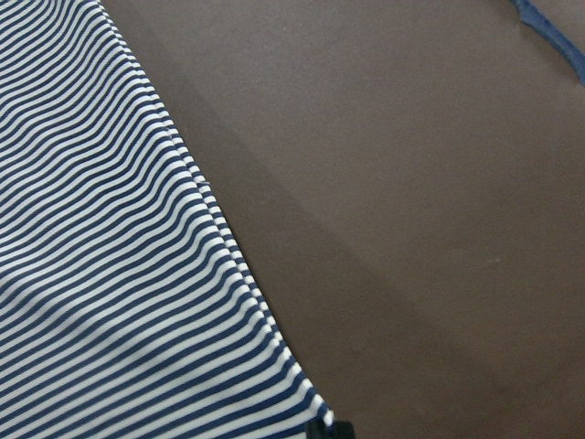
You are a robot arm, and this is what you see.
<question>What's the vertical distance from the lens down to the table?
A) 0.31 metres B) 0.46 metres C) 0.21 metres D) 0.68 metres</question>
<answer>C</answer>
